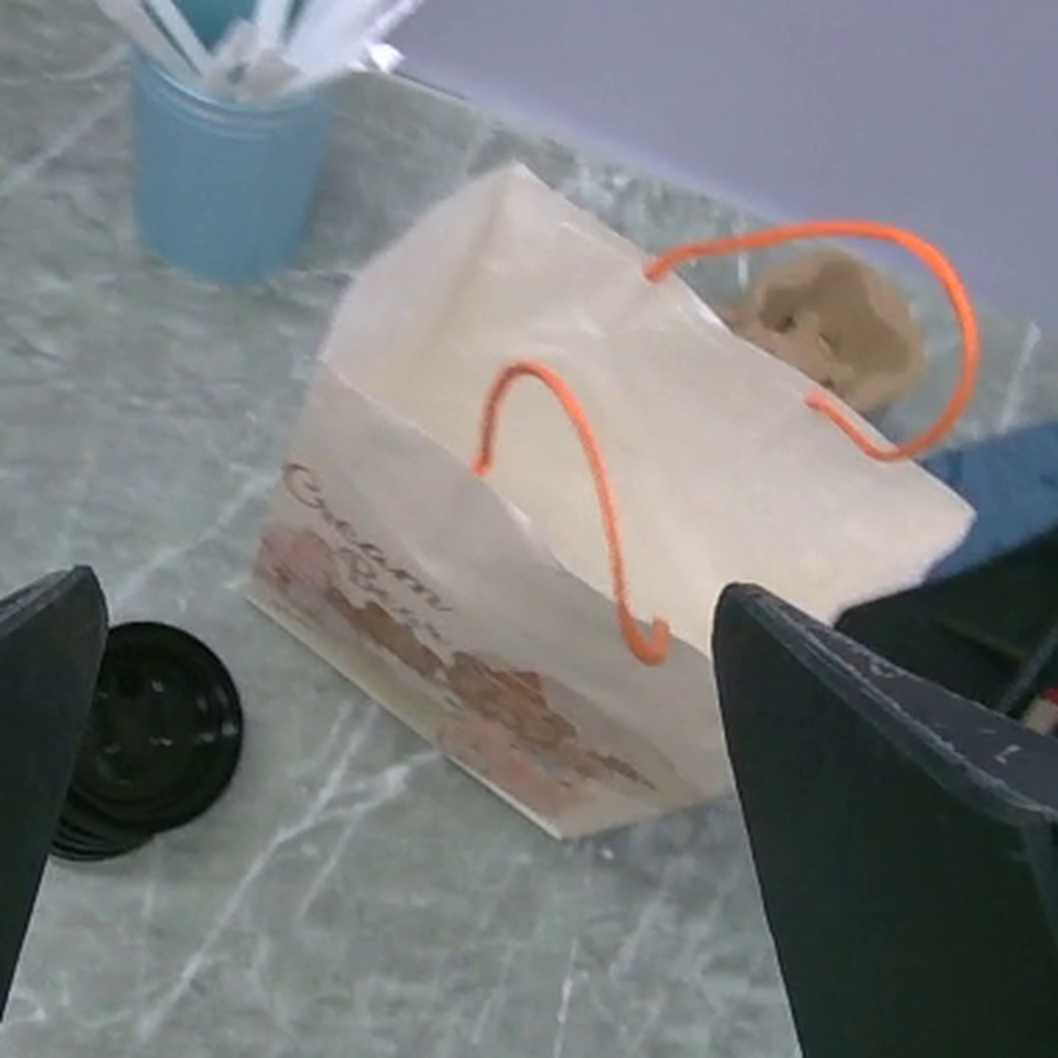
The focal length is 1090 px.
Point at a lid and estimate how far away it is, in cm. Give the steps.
Pixel: (159, 751)
Opposite edges: (133, 849), (190, 634)
Apparent size = sqrt((190 - 133)**2 + (849 - 634)**2) = 222 px
Actual size ~ 9.3 cm
Depth = focal length * actual size / apparent size = 1090 * 9.3 / 222 = 45.7 cm
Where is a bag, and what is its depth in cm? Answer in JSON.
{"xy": [542, 454], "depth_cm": 50.5}
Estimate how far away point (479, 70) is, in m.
0.72
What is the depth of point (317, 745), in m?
0.56
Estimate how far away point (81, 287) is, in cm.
62.3
